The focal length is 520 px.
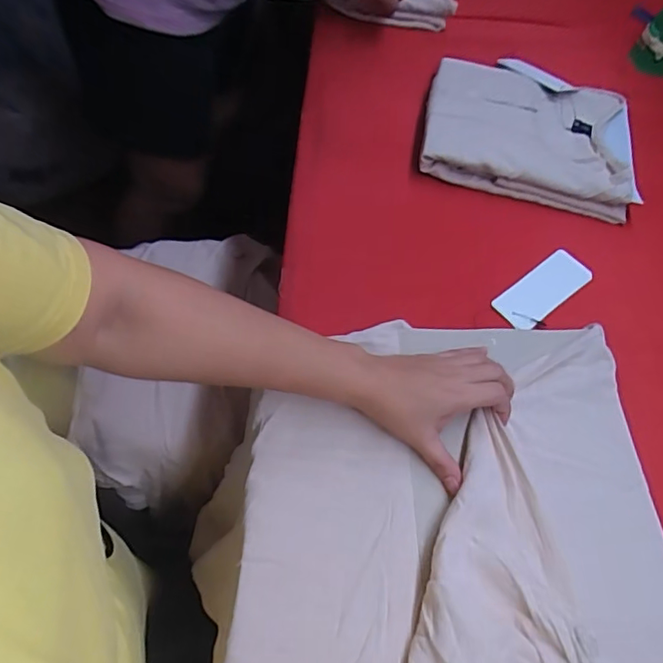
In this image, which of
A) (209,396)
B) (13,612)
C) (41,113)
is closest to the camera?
(13,612)

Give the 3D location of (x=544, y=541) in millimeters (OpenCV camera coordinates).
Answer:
(169, 167, 415)

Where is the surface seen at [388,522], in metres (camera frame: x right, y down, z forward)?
(0.046, 0.154, 0.421)

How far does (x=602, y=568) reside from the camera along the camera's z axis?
0.407m

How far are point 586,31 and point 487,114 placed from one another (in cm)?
32.1

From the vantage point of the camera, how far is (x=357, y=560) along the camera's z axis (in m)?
0.407

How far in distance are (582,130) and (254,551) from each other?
620mm

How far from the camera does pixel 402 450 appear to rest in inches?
17.47

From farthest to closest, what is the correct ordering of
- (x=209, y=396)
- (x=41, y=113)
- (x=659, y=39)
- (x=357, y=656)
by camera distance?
(x=41, y=113)
(x=659, y=39)
(x=209, y=396)
(x=357, y=656)

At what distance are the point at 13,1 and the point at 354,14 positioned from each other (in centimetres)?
79.1

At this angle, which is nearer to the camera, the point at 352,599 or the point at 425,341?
the point at 352,599

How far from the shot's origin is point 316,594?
395mm

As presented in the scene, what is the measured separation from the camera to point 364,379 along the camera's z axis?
16.79 inches

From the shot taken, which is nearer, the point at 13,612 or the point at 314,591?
the point at 13,612

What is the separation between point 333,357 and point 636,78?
0.742m

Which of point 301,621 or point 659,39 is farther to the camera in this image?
point 659,39

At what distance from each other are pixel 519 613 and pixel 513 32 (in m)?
0.791

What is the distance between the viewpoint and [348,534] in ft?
1.366

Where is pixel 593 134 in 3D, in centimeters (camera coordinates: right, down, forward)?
(32.6, -24.6, 65.2)

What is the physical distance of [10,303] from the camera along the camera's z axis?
0.247 meters

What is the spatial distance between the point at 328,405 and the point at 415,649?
0.636ft

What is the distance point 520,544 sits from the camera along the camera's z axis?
1.344 ft

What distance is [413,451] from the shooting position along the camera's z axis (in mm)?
441
